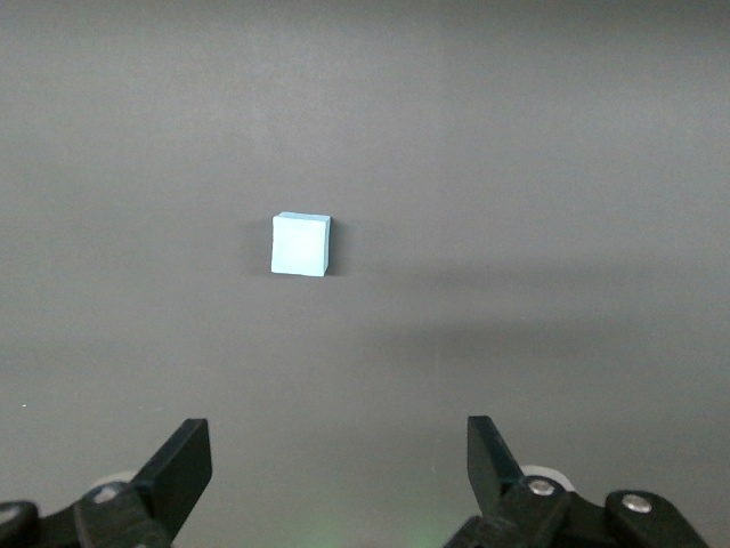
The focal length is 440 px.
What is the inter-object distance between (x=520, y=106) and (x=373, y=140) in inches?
6.79

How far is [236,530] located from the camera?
64.9 centimetres

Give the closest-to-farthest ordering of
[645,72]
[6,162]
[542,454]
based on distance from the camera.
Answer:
[645,72] < [6,162] < [542,454]

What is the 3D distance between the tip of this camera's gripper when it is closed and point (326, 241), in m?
0.36

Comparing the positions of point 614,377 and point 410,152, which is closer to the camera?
point 410,152

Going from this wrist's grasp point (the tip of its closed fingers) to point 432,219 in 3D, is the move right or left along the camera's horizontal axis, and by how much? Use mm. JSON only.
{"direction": "right", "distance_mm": 88}

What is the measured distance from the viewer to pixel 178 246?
548 mm

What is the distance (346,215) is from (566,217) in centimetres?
26.6

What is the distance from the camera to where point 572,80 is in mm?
495

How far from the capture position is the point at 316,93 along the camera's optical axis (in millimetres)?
503

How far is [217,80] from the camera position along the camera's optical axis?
0.50 metres

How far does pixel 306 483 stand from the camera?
0.63 meters

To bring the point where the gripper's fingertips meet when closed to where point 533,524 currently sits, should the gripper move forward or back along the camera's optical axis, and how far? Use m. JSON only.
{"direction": "back", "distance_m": 0.071}

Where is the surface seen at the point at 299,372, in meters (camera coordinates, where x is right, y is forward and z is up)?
(-0.092, 0.587, -0.124)

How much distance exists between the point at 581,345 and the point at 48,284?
0.69 m

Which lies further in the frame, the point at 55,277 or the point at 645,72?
the point at 55,277

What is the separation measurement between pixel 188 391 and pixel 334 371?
20.1 cm

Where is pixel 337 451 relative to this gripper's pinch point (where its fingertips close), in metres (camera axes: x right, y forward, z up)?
(-0.034, 0.450, -0.178)

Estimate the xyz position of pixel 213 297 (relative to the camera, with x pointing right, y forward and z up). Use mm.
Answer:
(-197, 563, -24)

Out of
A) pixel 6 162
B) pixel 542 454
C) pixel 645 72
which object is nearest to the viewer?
pixel 645 72

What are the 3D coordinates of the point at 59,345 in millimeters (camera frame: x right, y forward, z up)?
(-410, 581, -88)

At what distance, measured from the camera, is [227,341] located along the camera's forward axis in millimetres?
578

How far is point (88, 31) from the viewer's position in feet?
1.61

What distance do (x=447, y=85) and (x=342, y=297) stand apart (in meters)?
0.28

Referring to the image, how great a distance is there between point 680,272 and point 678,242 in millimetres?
38

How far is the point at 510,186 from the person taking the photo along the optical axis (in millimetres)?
525

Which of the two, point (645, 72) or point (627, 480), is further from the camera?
point (627, 480)
